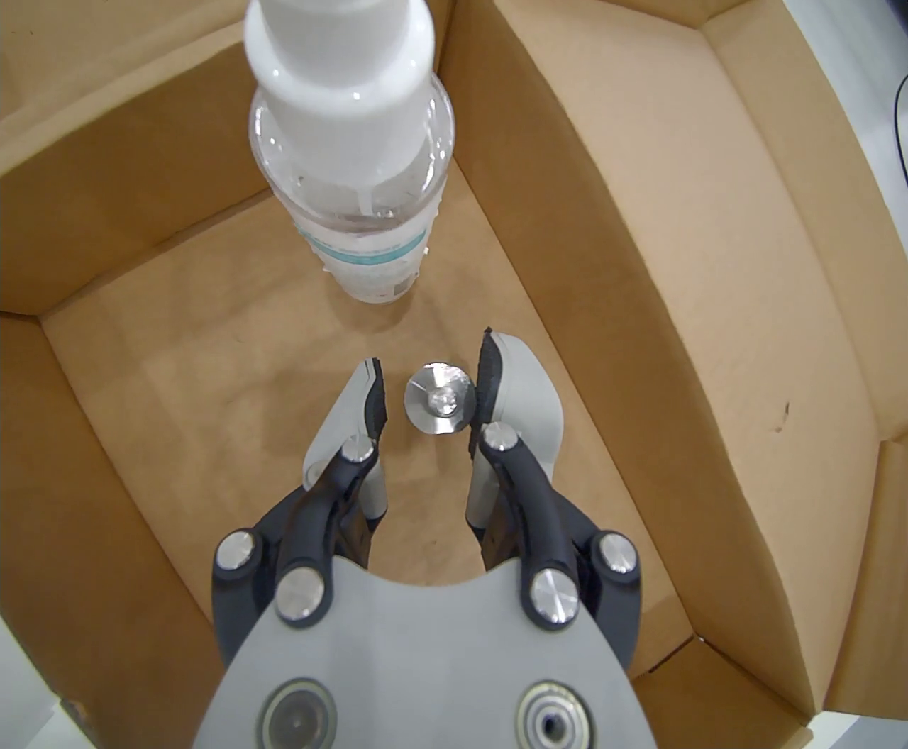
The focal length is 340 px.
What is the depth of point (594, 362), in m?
0.146
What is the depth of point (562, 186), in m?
0.113
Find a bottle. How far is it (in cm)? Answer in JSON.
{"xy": [352, 164], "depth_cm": 5.5}
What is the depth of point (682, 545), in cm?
15.1
